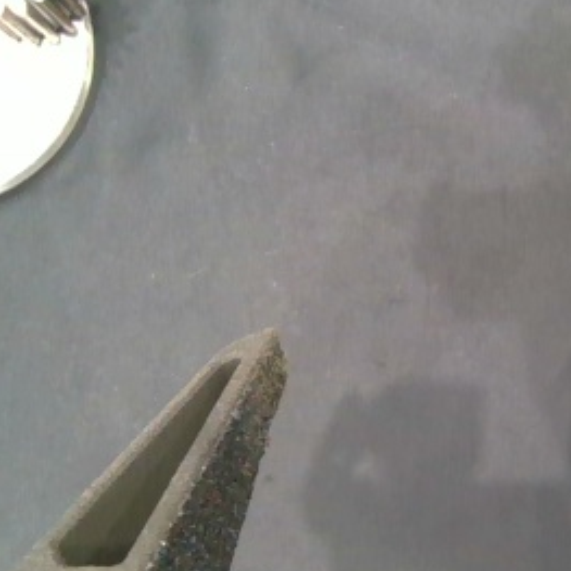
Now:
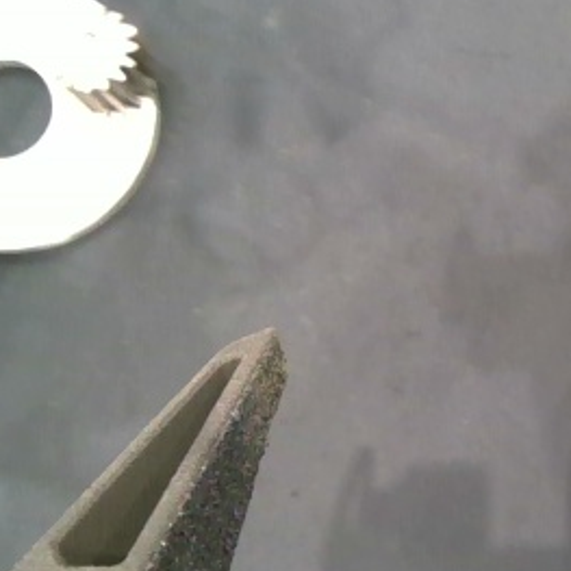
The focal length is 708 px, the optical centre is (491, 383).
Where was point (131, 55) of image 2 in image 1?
out of view
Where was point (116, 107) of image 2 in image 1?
[42, 34]
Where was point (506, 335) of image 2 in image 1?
[500, 302]
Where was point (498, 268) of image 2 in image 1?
[491, 225]
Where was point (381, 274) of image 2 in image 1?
[359, 233]
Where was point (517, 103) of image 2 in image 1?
[513, 32]
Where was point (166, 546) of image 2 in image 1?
on the gripper
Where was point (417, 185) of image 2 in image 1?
[400, 129]
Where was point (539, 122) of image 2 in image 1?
[538, 56]
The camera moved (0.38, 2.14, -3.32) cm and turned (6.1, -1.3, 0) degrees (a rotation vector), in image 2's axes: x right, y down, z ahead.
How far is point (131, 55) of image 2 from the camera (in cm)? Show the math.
Same point in image 1: out of view, so can't triangulate
Depth ≈ 32.8 cm
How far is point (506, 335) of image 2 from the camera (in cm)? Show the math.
Same point in image 1: (500, 302)
Lens distortion: small
Without the rotation = (500, 302) rotated by (-6.1, 1.3, 0) degrees = (516, 378)
Disparity in y = 378 - 335 = 43 px
Pixels from centre = 378 - 383 = -5 px
Depth = (focal length × move down - pixels from centre × move ahead) / disparity = (708 × 2.14 - (-5) × (-3.32)) / 43 = (1515.12 - 16.6) / 43 = 1498.52 / 43 = 34.8 cm
